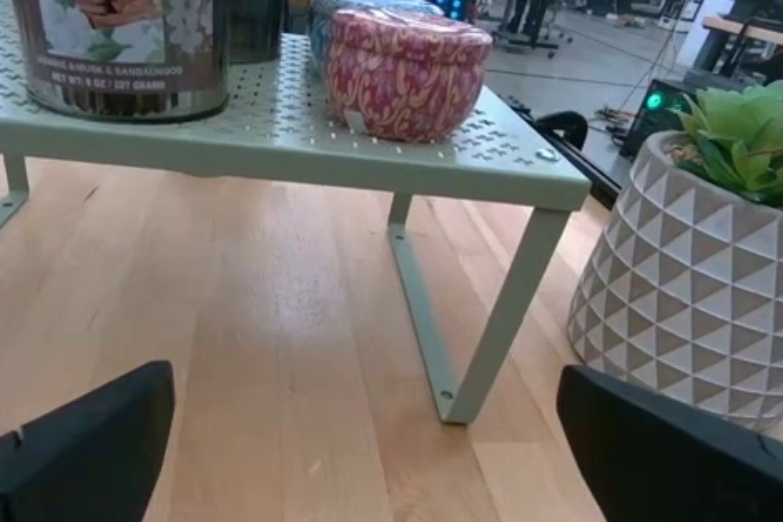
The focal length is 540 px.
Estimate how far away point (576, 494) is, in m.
0.247
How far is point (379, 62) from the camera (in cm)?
18.8
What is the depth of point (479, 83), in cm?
20.1
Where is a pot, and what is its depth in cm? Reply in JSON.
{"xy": [714, 316], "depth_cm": 25.6}
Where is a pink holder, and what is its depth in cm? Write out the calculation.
Location: (403, 77)
Edge pixels: (328, 66), (481, 86)
Apparent size = √((481 - 328)² + (86 - 66)²) = 154 px
Physical size ≈ 5.7 cm
Distance from the camera = focal length × physical size / apparent size = 540 × 5.7 / 154 = 20.0 cm
